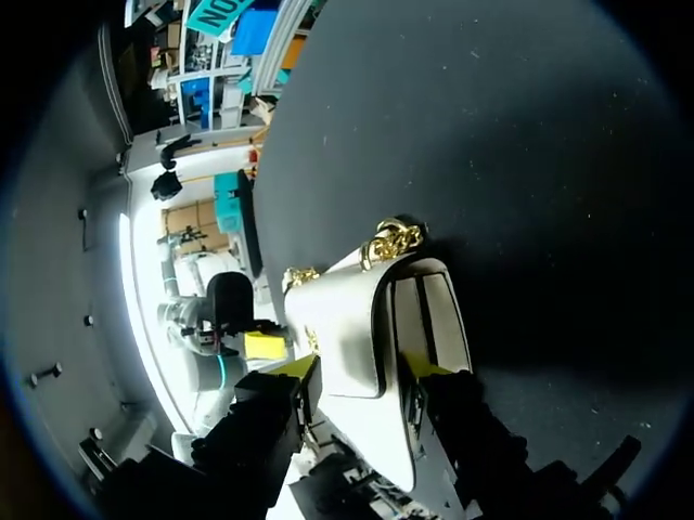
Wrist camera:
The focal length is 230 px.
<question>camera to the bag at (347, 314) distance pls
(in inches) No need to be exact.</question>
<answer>4</answer>
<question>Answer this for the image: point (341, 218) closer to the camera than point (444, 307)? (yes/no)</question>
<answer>No.</answer>
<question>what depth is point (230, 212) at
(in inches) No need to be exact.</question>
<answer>48</answer>
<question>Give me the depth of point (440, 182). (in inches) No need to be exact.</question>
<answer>4</answer>
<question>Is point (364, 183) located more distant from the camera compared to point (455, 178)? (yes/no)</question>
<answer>Yes.</answer>
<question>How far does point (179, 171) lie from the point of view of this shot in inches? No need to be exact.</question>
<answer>92</answer>
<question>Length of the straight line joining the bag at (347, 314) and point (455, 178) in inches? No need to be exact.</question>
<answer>3</answer>
